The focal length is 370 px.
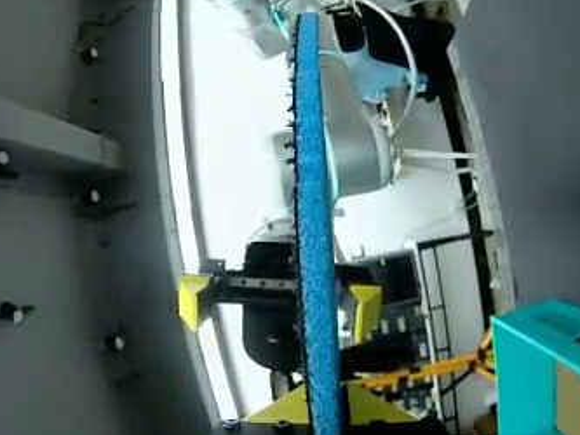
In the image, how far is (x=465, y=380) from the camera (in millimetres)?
2748

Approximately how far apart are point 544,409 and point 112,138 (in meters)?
3.75

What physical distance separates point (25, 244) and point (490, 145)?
2.73 meters

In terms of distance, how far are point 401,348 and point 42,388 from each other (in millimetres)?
2574

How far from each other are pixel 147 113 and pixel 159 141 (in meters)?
0.41

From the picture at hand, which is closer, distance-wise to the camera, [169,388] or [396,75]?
[396,75]

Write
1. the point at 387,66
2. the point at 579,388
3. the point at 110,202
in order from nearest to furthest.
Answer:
the point at 579,388
the point at 387,66
the point at 110,202

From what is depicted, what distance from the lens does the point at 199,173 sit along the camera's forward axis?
3361mm

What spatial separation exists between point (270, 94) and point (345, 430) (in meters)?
3.39

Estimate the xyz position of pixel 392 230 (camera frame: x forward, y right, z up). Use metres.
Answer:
(2.998, 0.857, -0.105)

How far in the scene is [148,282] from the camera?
309.5cm

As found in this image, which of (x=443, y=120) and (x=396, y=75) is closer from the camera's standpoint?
(x=396, y=75)

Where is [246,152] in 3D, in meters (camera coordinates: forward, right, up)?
(3.273, -0.397, 0.588)

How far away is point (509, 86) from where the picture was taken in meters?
0.60

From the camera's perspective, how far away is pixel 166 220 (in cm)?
300.1

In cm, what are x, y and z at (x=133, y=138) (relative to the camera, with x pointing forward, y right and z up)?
(319.6, -148.1, 75.4)

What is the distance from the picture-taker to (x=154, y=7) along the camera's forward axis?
3188 mm

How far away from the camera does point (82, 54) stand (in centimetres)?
300.0

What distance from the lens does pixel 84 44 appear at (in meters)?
3.01

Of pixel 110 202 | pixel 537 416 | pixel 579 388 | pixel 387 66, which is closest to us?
pixel 579 388

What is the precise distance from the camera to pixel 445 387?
101.15 inches

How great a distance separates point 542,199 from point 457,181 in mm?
2622

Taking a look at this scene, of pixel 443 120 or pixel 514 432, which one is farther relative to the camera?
pixel 443 120
